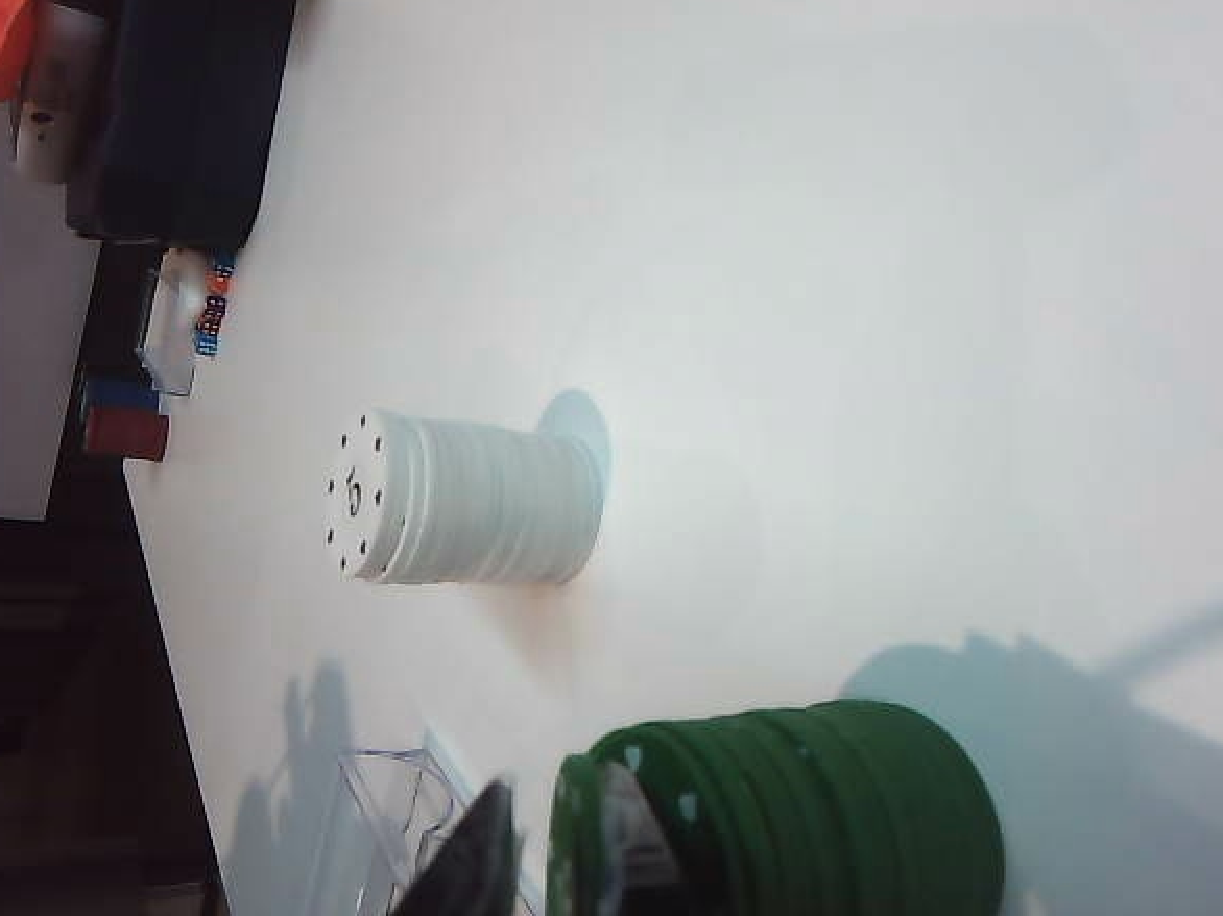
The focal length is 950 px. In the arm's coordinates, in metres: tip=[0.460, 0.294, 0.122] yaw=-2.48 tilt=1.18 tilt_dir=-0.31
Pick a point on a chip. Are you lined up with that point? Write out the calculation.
Chip: pixel (579, 833)
Spot straight below the gripper: (818, 776)
Gap right in the picture ≈ -0.028 m
Gap up in the picture ≈ -0.008 m
Picture right, in the arm's axes = (cos(yaw), sin(yaw)) = (cos(-2.48), sin(-2.48)) = (-0.789, -0.614)
Picture up, in the arm's axes = (-sin(yaw), cos(yaw)) = (0.614, -0.789)
Move = gap right · picture right + gap up · picture up = -0.028 · (-0.789, -0.614) + (-0.008) · (0.614, -0.789) = (0.017, 0.024) m
Goal = tip + move = (0.460, 0.294) + (0.017, 0.024) = (0.477, 0.318) m
Length of the move = √(0.017² + 0.024²) = 0.029 m
Lined up (within 0.02 m)? 0.029 ≥ 0.02, so no
